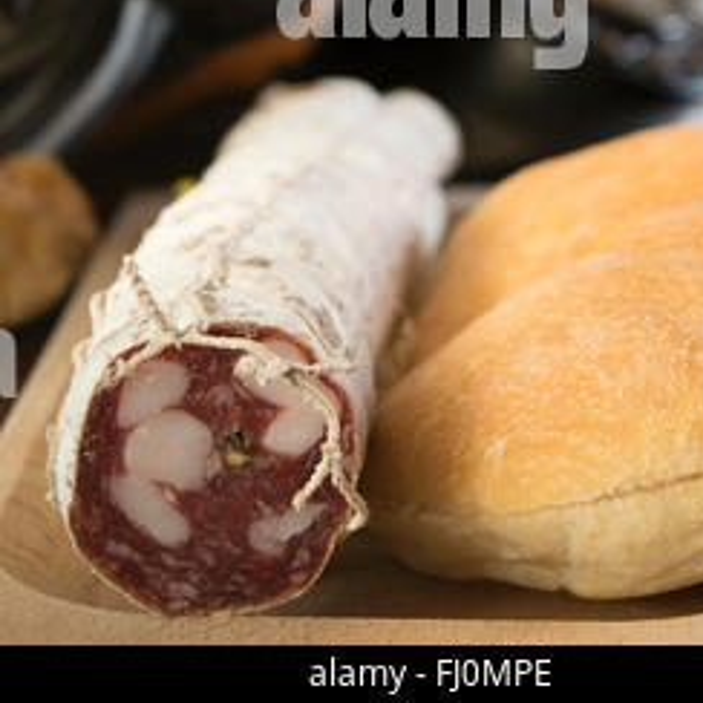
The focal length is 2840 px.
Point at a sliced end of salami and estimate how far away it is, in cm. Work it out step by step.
Pixel: (208, 479)
Edges: (133, 597), (298, 341)
Size in pixels = √((298 - 133)² + (597 - 341)²) = 305 px
Physical size ≈ 6.0 cm
Depth = focal length · physical size / size in pixels = 2840 · 6.0 / 305 = 55.9 cm
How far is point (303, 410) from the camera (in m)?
0.559
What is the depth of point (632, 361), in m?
0.590
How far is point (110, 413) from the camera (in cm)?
55.9
